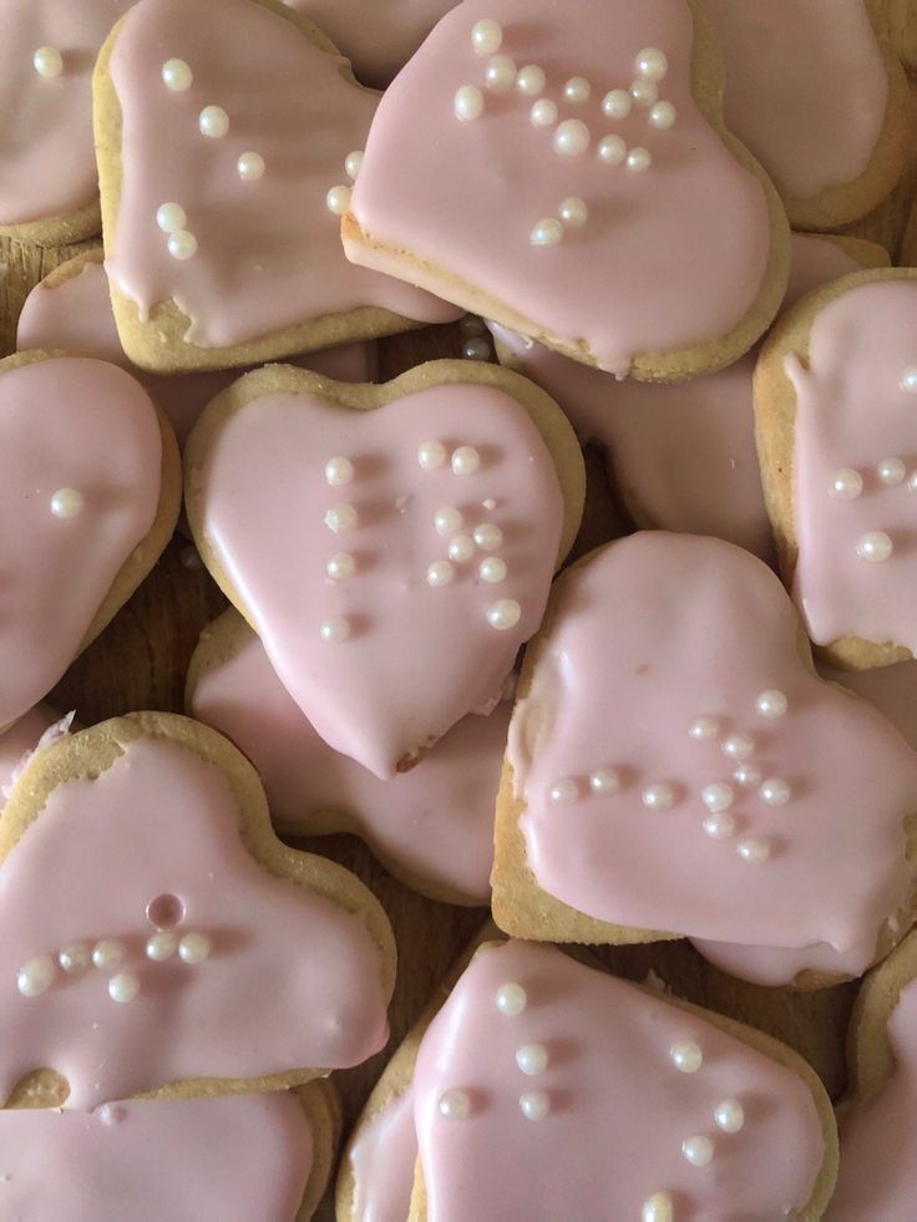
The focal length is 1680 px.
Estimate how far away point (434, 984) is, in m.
0.30
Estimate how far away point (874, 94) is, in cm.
30.0
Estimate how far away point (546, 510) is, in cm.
27.5
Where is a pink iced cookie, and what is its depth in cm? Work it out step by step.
Location: (388, 541)
Opposite edges: (346, 388), (436, 739)
Apparent span = sqrt((436 - 346)**2 + (739 - 388)**2) = 362 px
Actual span ~ 5.9 cm
Depth = focal length * actual span / apparent span = 1680 * 5.9 / 362 = 27.4 cm
